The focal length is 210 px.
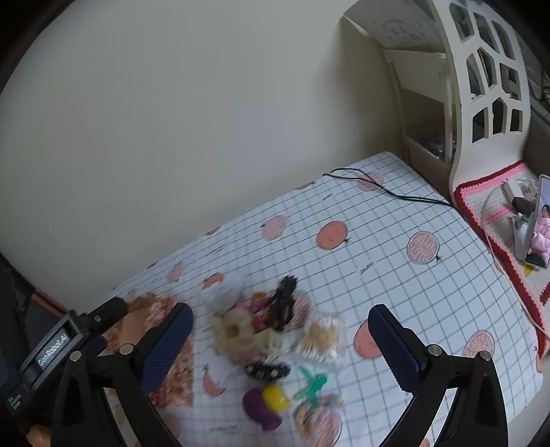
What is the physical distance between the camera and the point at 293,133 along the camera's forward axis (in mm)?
480

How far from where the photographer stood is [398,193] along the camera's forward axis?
38.3 centimetres

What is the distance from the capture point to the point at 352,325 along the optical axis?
28.0 cm

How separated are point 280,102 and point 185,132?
24.6cm

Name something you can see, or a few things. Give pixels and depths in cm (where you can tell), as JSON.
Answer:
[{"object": "phone", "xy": [533, 220]}, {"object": "white lattice shelf", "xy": [488, 89]}, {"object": "black cable", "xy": [388, 193]}, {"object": "cream scrunchie", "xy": [235, 330], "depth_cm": 36.9}, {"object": "black hair clip", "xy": [266, 370], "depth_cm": 29.1}]

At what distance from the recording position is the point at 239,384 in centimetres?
29.5

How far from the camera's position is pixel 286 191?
603 millimetres

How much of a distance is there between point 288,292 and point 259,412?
0.724 feet

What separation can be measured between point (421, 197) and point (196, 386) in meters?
0.595

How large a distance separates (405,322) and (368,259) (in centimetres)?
12.7

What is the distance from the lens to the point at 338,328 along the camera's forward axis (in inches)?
11.33

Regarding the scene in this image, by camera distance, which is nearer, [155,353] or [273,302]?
[155,353]

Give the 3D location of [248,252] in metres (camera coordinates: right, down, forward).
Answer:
(-0.068, 0.038, 0.485)

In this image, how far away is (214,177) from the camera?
54.4cm

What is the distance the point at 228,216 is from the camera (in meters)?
0.636

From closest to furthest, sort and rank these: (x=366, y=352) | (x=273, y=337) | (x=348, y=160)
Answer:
(x=366, y=352) < (x=273, y=337) < (x=348, y=160)

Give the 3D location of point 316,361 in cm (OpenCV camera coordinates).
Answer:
(5.9, 18.6, 27.0)

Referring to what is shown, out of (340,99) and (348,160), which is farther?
(348,160)
